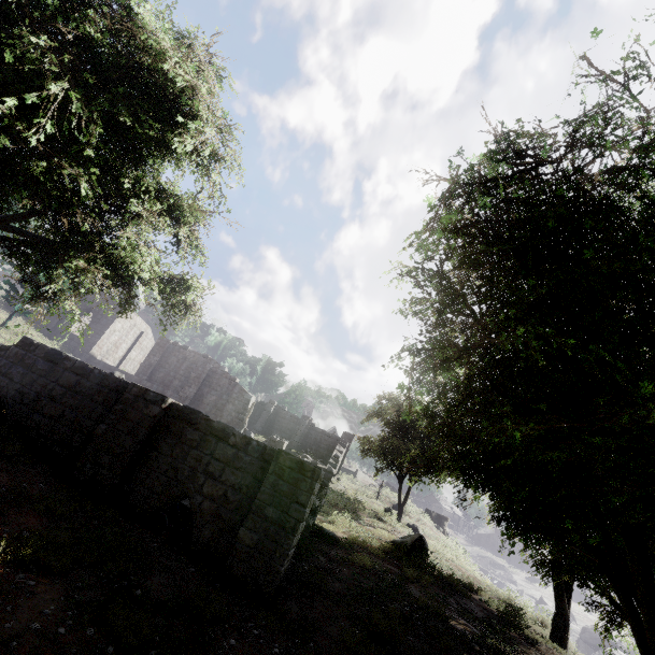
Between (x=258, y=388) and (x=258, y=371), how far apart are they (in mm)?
4534

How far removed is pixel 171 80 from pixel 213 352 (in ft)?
229

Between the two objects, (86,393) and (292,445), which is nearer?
(86,393)

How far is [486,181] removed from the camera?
3.08 meters

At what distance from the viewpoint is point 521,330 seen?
10.7 ft

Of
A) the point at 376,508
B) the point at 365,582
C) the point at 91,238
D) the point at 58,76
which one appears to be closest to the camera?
the point at 58,76

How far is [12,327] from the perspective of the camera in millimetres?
24696

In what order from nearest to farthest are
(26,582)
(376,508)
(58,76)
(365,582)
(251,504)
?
1. (26,582)
2. (58,76)
3. (251,504)
4. (365,582)
5. (376,508)

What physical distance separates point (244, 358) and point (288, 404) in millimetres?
24356

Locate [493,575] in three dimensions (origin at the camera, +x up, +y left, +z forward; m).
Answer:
(-44.40, -29.44, 61.28)

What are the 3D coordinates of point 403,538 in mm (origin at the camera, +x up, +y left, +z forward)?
(-9701, -3486, 15721)

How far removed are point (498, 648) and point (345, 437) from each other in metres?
29.0

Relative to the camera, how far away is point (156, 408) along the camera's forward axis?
9827 millimetres

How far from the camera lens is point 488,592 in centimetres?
1604

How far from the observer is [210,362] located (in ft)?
106

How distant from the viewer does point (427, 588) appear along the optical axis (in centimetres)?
1167

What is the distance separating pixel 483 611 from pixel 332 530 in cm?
603

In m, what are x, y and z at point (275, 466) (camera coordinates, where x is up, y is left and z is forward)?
(-3.70, 1.38, 9.06)

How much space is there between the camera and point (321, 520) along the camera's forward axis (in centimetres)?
1587

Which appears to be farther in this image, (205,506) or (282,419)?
(282,419)

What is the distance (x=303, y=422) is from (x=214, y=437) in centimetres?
2949

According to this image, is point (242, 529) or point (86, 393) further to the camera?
point (86, 393)

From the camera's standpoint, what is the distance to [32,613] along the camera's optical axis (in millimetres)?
4674
